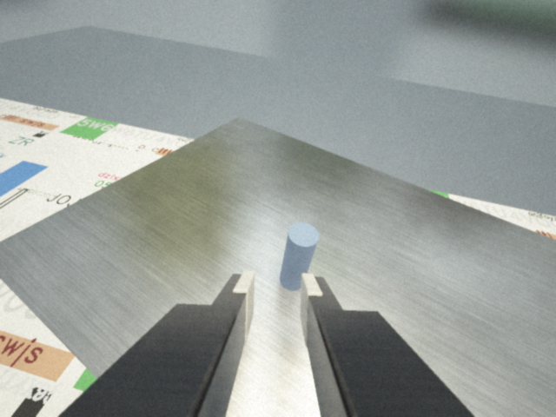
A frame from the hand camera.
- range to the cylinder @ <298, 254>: 0.173 meters
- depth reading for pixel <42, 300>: 0.184 meters
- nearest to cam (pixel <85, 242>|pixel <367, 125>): Pixel <85, 242>
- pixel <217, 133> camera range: 0.380 meters
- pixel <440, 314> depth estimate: 0.206 meters
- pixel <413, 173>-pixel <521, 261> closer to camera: Pixel <521, 261>
